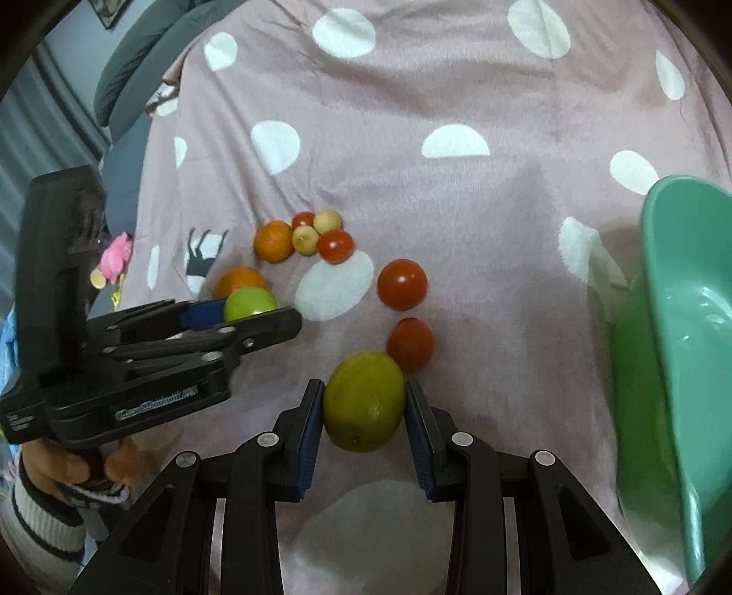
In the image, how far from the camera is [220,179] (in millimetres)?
272

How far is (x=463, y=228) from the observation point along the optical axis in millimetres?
190

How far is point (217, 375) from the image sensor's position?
0.356 ft

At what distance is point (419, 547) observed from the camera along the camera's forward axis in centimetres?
8.4

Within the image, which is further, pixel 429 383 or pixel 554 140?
pixel 554 140

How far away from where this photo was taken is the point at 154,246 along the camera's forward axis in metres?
0.357

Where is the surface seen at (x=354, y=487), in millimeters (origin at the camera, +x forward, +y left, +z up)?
(124, 5, -88)

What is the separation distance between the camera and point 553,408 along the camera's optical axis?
3.69 inches

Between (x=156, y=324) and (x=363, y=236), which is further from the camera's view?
(x=363, y=236)

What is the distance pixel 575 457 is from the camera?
7.4 centimetres

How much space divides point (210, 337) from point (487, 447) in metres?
0.131

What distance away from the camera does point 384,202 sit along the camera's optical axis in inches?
9.39

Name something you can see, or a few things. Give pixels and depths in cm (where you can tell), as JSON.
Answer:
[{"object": "green bowl", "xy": [676, 347]}, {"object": "pink toy", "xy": [114, 256]}, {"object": "yellow-green fruit", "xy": [364, 402], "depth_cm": 10.1}]

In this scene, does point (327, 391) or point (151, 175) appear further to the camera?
point (151, 175)

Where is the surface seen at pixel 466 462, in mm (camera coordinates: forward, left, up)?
(67, -28, -41)

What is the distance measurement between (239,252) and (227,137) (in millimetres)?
166

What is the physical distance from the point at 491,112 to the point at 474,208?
13.4cm

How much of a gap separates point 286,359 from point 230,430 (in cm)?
6.7
